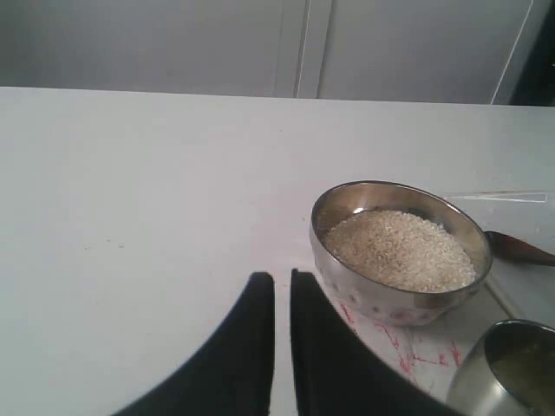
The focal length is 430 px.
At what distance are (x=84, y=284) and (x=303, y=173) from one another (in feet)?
0.933

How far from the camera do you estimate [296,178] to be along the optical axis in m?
0.531

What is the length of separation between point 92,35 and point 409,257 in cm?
81.5

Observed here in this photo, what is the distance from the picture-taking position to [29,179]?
1.591ft

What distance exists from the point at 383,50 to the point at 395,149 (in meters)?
0.453

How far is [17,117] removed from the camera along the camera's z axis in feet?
1.979

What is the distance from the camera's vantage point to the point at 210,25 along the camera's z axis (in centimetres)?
90.3

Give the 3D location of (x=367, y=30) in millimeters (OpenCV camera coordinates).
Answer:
(202, -349, 948)

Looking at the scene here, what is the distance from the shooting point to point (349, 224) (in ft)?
1.359

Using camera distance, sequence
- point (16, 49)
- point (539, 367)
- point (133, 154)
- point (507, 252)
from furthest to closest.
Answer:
point (16, 49)
point (133, 154)
point (507, 252)
point (539, 367)

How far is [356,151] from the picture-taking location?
23.91 inches

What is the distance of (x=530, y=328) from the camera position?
0.848 ft

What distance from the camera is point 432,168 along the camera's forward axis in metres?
0.583

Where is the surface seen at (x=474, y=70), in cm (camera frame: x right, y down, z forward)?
(48.1, -28.6, 104.3)

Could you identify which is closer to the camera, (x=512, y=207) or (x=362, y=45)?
(x=512, y=207)

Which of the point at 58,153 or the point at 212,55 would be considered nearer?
the point at 58,153

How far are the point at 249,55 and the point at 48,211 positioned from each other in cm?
62.4

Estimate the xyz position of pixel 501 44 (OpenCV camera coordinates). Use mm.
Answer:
(527, -337, 1007)

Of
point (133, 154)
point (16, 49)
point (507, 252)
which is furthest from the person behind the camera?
point (16, 49)

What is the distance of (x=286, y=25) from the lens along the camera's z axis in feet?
3.003

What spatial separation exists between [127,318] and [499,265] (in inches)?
13.89

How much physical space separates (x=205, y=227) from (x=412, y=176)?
0.933 feet

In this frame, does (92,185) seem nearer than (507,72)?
Yes
